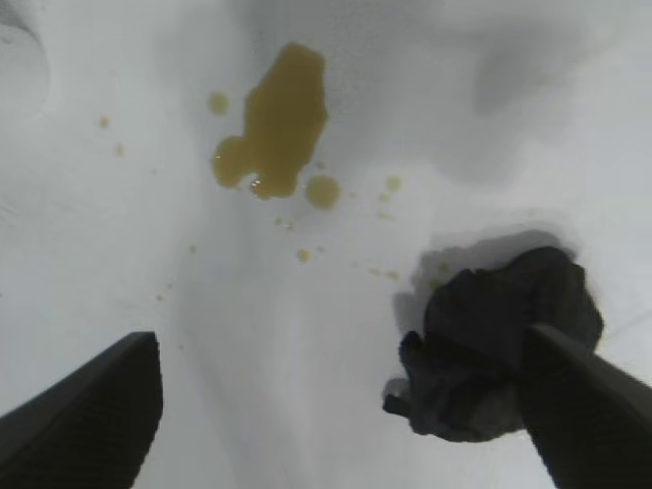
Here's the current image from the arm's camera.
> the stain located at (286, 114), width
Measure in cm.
around 4.1 cm
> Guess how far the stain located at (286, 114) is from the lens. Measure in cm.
around 25.0 cm
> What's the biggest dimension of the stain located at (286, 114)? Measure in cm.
around 6.6 cm
